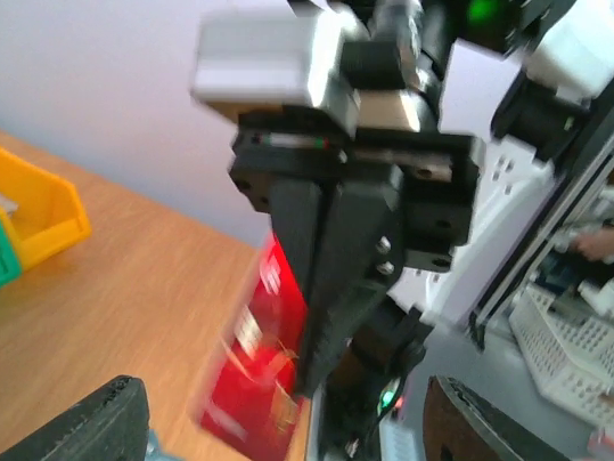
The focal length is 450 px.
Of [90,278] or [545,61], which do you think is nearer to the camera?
[545,61]

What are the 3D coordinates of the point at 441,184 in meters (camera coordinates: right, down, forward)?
(0.051, -0.017, 0.173)

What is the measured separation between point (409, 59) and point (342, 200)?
53 mm

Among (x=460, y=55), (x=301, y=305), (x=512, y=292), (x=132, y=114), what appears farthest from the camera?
(x=512, y=292)

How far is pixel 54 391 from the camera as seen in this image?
375 millimetres

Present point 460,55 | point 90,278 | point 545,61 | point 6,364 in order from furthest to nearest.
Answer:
point 460,55 > point 90,278 > point 6,364 > point 545,61

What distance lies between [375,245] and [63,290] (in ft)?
1.463

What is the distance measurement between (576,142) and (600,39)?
0.343 ft

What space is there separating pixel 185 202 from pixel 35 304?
363 millimetres

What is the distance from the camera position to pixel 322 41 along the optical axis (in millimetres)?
115

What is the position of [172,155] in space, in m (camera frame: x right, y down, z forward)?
(-0.231, -0.128, 0.758)

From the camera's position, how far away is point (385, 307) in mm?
470

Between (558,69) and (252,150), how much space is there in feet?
0.916

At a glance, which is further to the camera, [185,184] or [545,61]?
[185,184]

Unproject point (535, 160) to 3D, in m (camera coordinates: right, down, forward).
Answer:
(0.215, -0.066, 0.431)

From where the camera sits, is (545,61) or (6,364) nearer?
(545,61)

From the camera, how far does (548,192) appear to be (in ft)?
2.454

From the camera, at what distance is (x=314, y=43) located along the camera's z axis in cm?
11.4

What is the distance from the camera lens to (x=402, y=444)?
505mm

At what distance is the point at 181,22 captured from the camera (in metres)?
0.684

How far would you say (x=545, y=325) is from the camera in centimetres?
81.8

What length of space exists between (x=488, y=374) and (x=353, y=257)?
0.677 m

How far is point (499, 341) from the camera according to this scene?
2.796 ft
